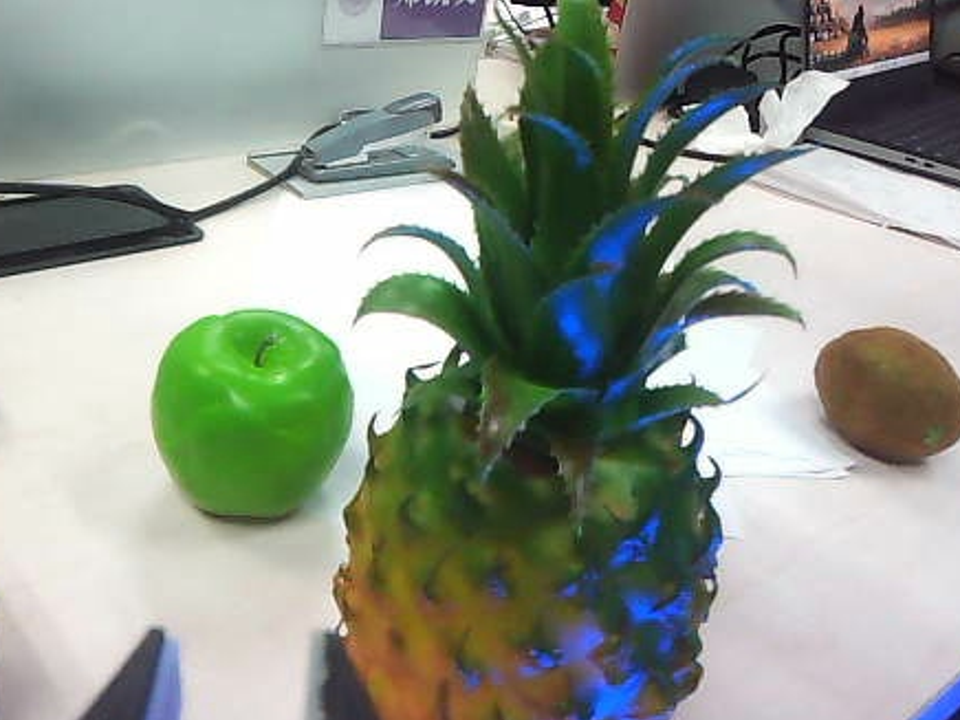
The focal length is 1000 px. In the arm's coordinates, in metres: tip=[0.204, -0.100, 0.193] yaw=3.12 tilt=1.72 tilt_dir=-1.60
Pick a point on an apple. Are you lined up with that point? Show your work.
Apple: at (249, 404)
Where the gripper would land if lowered straight down: below the picture
Gap right in the picture ≈ -0.021 m
Gap up in the picture ≈ 0.244 m
Picture right, in the arm's axes = (cos(yaw), sin(yaw)) = (cos(3.12), sin(3.12)) = (-1.000, 0.022)
Picture up, in the arm's axes = (-sin(yaw), cos(yaw)) = (-0.022, -1.000)
Move = gap right × picture right + gap up × picture up = -0.021 × (-1.000, 0.022) + 0.244 × (-0.022, -1.000) = (0.016, -0.244) m
New position = tip + move = (0.204, -0.100) + (0.016, -0.244) = (0.220, -0.344) m
Distance to move = √(0.016² + (-0.244)²) = 0.245 m
Lined up (within 0.02 m)? 0.245 ≥ 0.02, so no
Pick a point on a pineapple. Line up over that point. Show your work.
Pineapple: at (525, 584)
Where the gripper would land if lowered straight down: below the picture
Gap right in the picture ≈ 0.055 m
Gap up in the picture ≈ 0.118 m
Picture right, in the arm's axes = (cos(yaw), sin(yaw)) = (cos(3.12), sin(3.12)) = (-1.000, 0.022)
Picture up, in the arm's axes = (-sin(yaw), cos(yaw)) = (-0.022, -1.000)
Move = gap right × picture right + gap up × picture up = 0.055 × (-1.000, 0.022) + 0.118 × (-0.022, -1.000) = (-0.058, -0.117) m
New position = tip + move = (0.204, -0.100) + (-0.058, -0.117) = (0.146, -0.217) m
Distance to move = √((-0.058)² + (-0.117)²) = 0.131 m
Lined up before the move (within 0.02 m)? 0.131 ≥ 0.02, so no
